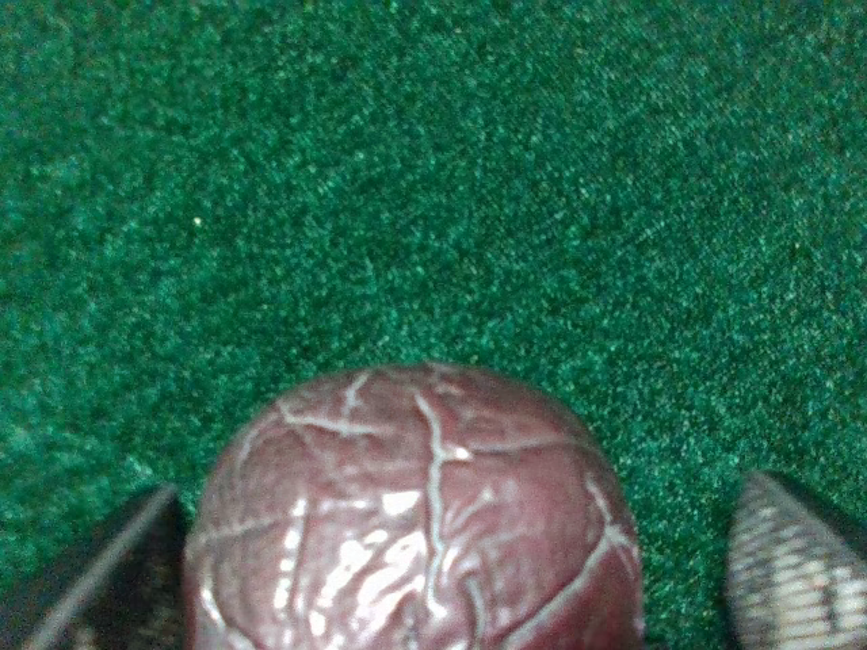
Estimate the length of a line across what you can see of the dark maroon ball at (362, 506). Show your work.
True size ≈ 4.7 cm
Opposite edges: (199, 506), (626, 506)
Size in pixels = 626 - 199 = 427 px
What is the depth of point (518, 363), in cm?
13.7
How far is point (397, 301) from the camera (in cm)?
13.6
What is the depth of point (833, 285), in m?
0.140
